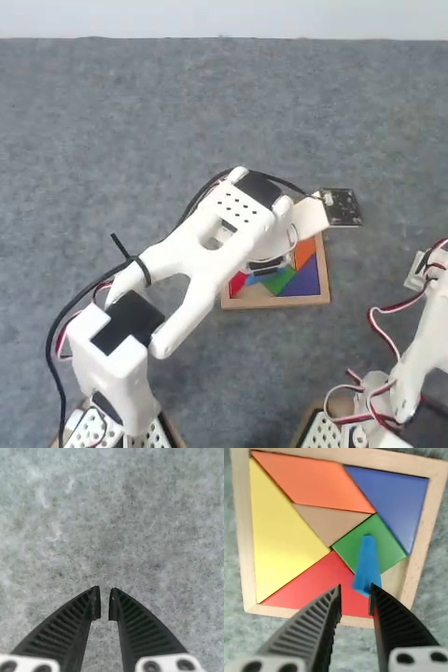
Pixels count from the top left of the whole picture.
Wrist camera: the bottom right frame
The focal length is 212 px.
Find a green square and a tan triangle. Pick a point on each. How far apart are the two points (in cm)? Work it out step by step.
Green square: at (389, 546), depth ≈ 13.0 cm
Tan triangle: at (328, 523), depth ≈ 12.4 cm
Gap in the image plane ≈ 3.9 cm
Depth gap = 13.0 - 12.4 = 0.6 cm
Total distance = sqrt(gap in the image plane^2 + depth gap^2) = sqrt(3.9^2 + 0.6^2) = 3.9 cm
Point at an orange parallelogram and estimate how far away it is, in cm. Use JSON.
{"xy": [314, 480], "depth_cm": 11.5}
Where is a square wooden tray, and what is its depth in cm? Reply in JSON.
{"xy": [435, 513], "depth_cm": 12.2}
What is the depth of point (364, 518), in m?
0.123
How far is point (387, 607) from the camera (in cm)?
10.2
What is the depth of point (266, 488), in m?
0.116
